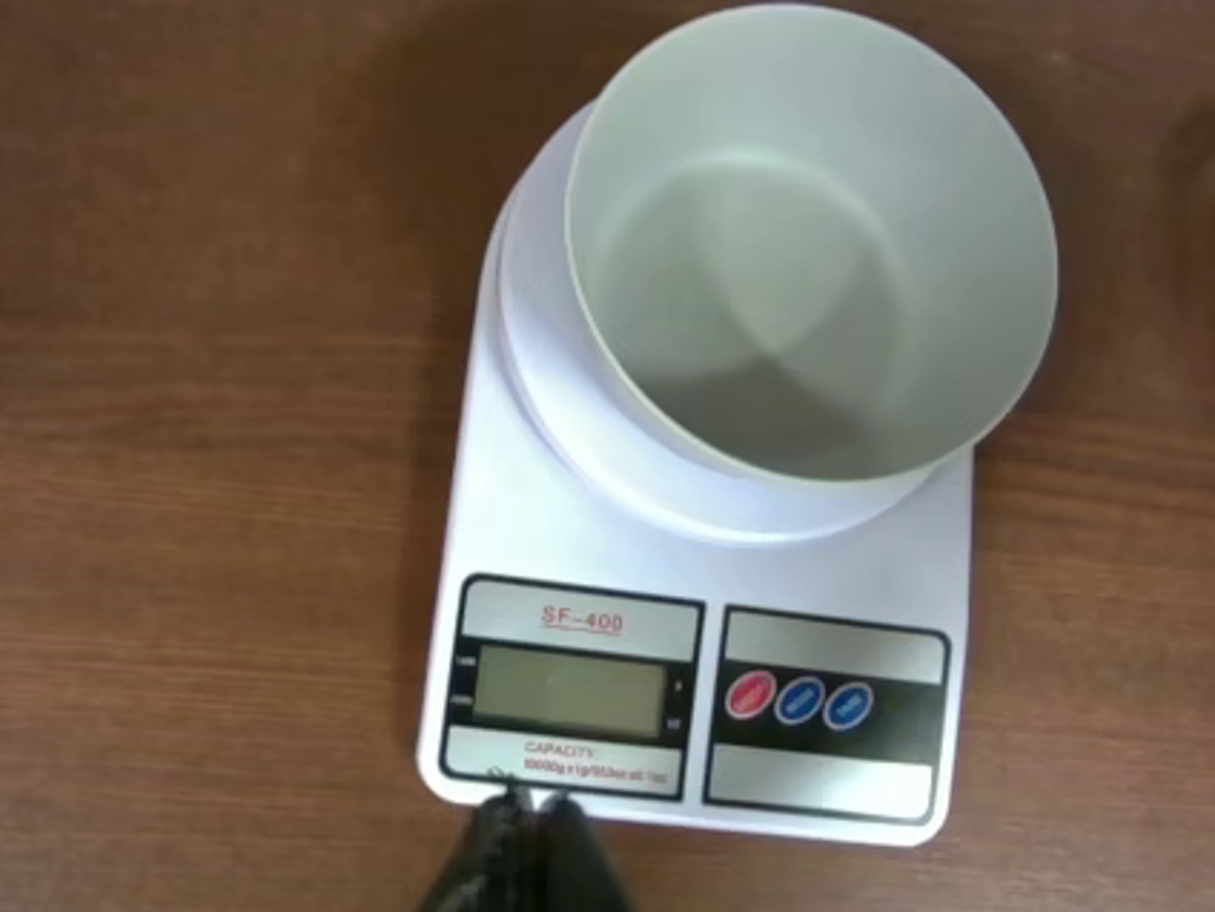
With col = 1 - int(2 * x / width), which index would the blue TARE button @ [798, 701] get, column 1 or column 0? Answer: Column 0
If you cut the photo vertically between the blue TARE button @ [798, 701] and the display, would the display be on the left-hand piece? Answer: Yes
